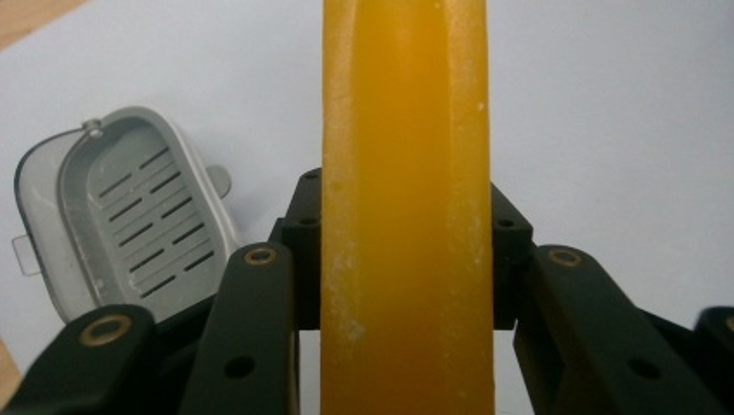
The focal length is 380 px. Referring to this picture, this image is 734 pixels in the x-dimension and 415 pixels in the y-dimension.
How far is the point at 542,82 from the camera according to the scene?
268mm

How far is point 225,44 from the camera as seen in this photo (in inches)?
10.53

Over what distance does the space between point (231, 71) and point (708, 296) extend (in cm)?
35.3

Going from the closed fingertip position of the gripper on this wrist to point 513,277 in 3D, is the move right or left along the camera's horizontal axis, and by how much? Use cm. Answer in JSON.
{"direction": "right", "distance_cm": 2.7}

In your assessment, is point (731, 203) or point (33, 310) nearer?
point (33, 310)

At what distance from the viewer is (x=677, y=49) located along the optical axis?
10.85 inches

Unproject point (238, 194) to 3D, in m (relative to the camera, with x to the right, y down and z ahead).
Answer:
(-0.084, -0.009, 0.246)

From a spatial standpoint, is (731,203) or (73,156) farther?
(731,203)

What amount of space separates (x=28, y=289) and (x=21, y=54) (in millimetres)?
164

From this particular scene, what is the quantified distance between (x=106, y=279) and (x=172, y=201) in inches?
2.26

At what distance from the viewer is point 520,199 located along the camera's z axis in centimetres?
25.0

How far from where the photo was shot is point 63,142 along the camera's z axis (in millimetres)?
200

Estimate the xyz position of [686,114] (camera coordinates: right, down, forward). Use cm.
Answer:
(22.7, -6.6, 26.5)

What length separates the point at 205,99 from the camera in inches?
10.17

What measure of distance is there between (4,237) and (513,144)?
1.108 ft

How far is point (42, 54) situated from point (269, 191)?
190 millimetres

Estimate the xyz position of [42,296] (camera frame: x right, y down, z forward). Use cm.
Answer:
(-20.0, 5.5, 22.9)

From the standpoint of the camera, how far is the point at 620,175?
25.5 centimetres

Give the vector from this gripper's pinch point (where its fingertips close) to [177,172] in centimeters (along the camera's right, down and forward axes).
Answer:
(-10.9, -1.5, 9.9)

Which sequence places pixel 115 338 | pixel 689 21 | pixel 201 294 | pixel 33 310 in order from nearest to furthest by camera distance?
pixel 115 338 → pixel 201 294 → pixel 33 310 → pixel 689 21

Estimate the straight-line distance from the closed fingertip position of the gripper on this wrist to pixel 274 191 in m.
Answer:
0.154

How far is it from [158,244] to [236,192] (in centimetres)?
5.8

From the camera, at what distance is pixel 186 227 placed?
202 mm

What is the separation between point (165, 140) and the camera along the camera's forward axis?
20.9 cm

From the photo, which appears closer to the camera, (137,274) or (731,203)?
(137,274)

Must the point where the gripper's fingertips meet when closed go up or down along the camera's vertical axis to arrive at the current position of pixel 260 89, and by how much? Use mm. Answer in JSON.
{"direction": "up", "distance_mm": 78}

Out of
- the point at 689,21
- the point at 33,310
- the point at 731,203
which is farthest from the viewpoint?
the point at 689,21
